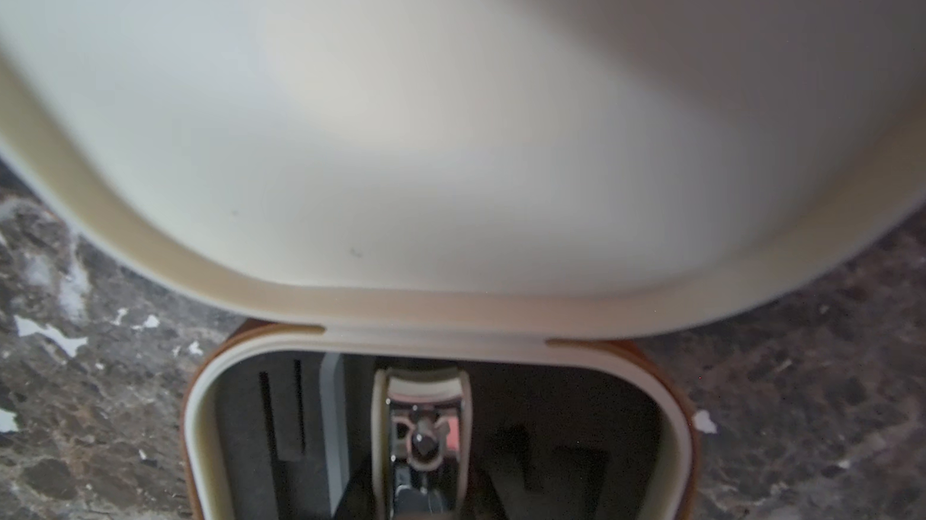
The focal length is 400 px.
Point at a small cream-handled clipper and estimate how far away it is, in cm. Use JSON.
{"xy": [420, 404], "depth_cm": 7.8}
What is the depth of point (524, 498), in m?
0.095
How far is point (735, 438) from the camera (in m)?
0.101
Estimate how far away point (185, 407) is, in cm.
8.4
